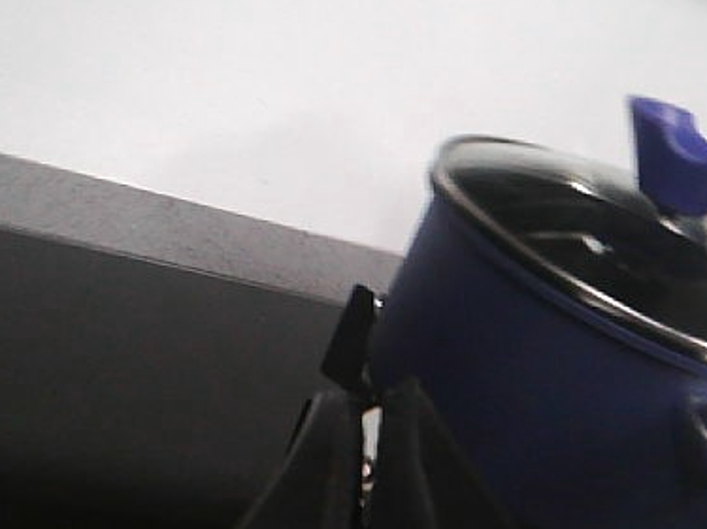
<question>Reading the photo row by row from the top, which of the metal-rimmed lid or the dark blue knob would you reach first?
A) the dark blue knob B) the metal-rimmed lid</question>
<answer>A</answer>
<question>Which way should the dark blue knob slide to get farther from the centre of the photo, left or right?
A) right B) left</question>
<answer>A</answer>
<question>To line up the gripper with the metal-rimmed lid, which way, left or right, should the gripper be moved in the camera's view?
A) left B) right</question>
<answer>B</answer>
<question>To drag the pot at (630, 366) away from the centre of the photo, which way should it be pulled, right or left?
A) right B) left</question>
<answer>A</answer>
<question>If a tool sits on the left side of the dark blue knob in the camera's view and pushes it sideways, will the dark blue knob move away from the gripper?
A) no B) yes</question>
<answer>B</answer>
